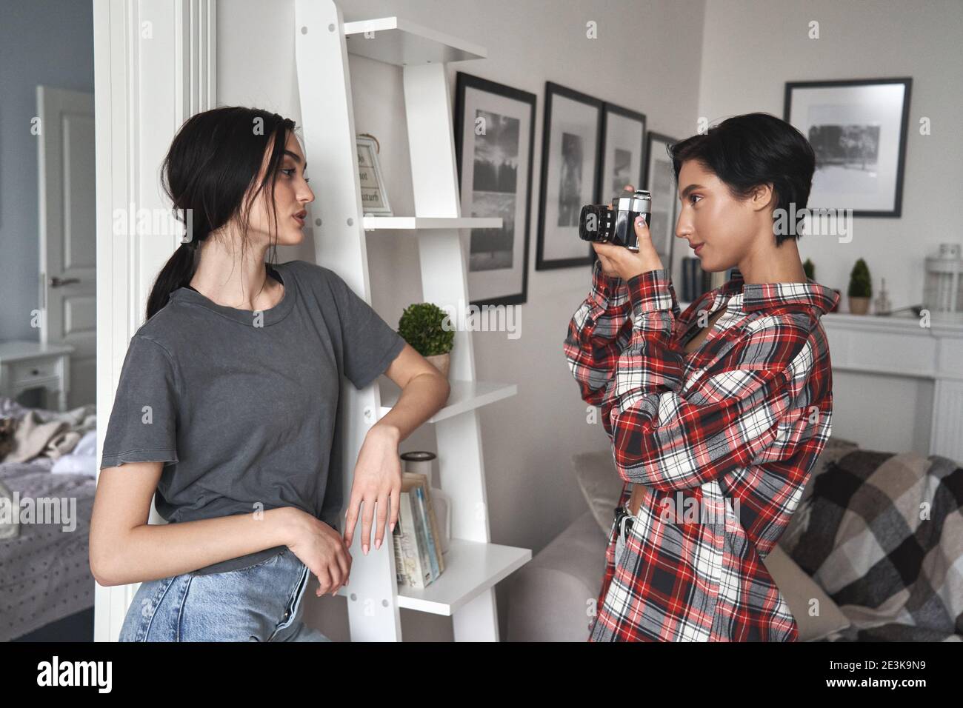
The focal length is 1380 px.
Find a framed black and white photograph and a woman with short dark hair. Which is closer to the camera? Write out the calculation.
Framed black and white photograph: at (495, 185), depth ≈ 316.4 cm
Woman with short dark hair: at (707, 394), depth ≈ 212.3 cm
Depths: 212.3 < 316.4
Closer: woman with short dark hair
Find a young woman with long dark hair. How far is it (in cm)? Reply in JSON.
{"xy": [244, 407], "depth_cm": 202.1}
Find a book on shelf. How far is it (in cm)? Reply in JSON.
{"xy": [416, 535], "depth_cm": 241.5}
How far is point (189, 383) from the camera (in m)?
1.970
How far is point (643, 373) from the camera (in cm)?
217.2
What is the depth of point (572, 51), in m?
3.579
